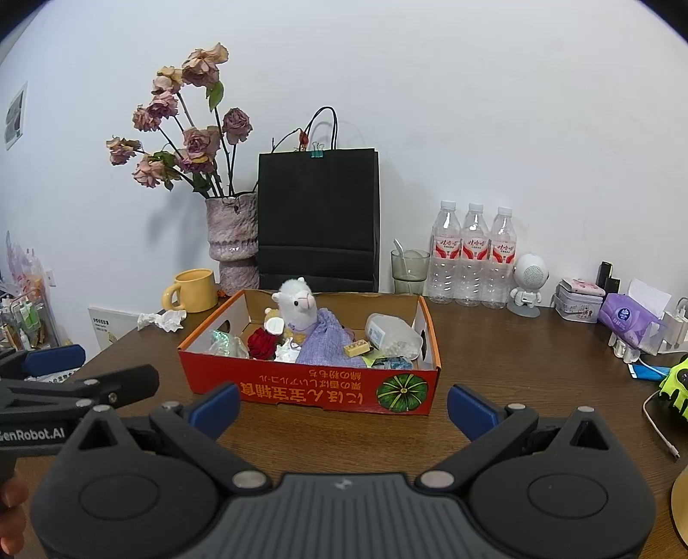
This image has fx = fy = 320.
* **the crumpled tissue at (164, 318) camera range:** 59 centimeters
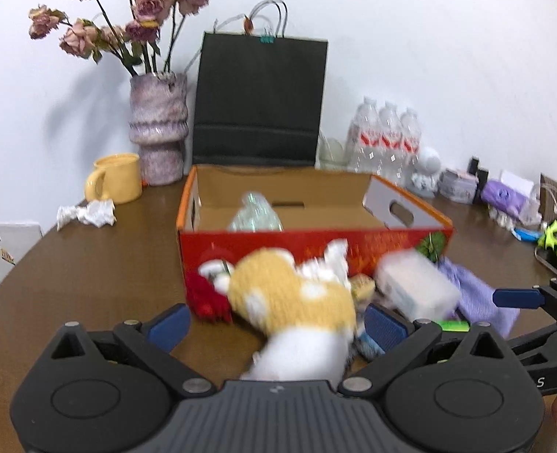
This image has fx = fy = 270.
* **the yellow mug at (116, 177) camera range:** 43 centimeters
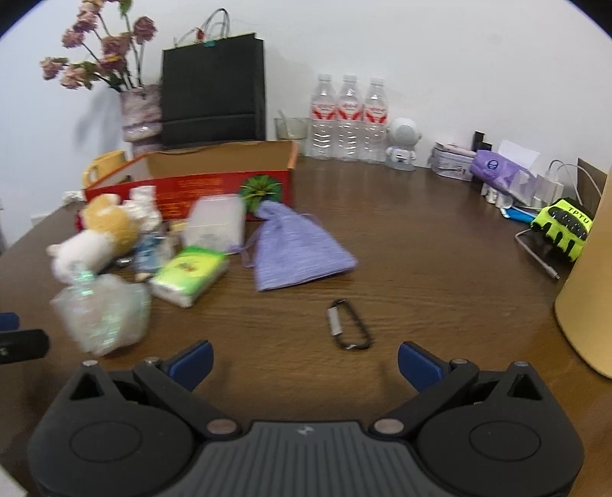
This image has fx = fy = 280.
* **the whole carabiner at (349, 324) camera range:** 22 centimeters
